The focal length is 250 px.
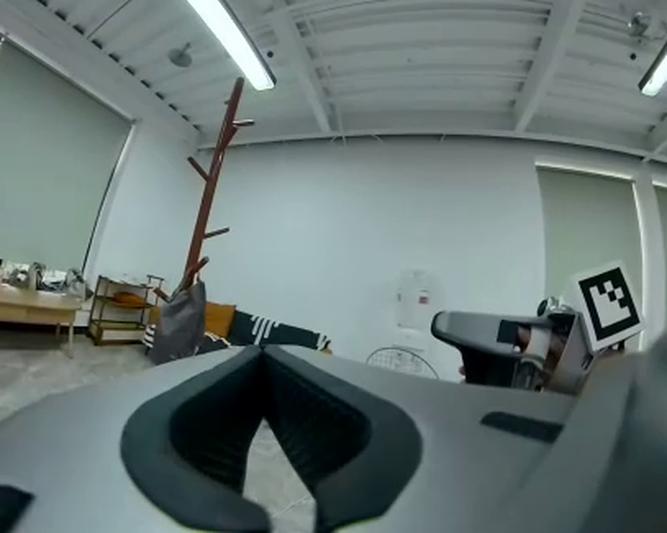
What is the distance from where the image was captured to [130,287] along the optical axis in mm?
2162

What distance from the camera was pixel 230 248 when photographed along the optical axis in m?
2.61

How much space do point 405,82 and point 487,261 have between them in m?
1.68

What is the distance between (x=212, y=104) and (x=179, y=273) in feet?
6.96

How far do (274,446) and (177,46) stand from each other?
323.1cm

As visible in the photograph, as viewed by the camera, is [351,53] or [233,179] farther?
[233,179]

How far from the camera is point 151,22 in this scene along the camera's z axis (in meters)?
1.02

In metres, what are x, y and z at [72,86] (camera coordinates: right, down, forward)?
(-2.438, -1.742, 1.123)

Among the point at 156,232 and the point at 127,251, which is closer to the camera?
the point at 127,251

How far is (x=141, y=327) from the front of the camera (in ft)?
7.58

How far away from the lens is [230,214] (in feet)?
8.78

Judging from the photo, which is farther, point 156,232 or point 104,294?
point 156,232

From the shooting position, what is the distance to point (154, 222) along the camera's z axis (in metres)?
2.39

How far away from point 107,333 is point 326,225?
2.48 meters

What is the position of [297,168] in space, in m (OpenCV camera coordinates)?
(-0.367, -1.091, 2.596)

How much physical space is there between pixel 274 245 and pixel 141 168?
70.57 inches

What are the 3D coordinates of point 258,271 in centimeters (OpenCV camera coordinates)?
(-77.3, 6.4, 250.0)

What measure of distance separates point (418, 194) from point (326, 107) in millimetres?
1222

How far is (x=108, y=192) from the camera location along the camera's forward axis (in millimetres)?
1847

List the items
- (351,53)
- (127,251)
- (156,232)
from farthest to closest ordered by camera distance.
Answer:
(156,232) > (127,251) > (351,53)

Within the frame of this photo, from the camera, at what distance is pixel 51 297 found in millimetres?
1215

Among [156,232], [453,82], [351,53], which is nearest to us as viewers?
[351,53]

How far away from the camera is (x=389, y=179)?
7.831ft
